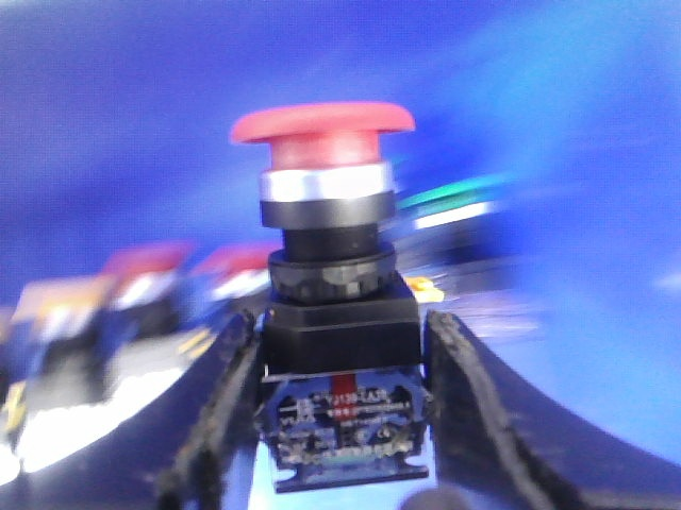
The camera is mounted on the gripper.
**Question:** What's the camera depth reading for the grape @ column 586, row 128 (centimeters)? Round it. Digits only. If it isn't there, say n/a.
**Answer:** n/a

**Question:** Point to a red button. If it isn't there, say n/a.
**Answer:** column 322, row 122

